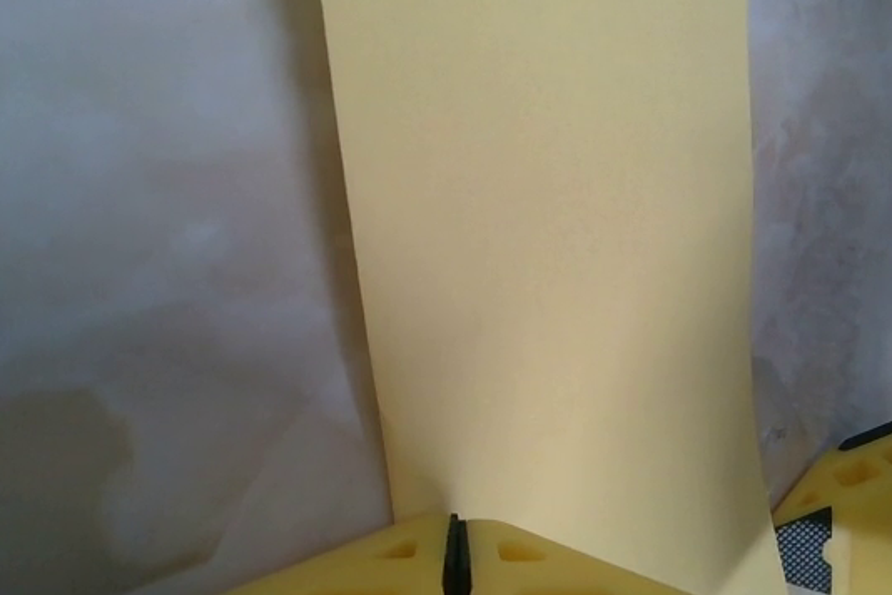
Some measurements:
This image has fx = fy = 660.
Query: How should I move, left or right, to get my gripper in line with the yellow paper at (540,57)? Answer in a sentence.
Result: From the hand's current position, the yellow paper is to the right.
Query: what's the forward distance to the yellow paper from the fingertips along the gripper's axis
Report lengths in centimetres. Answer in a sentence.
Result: In the pointing direction, the distance still to close between the jaws and the yellow paper is 3.2 centimetres.
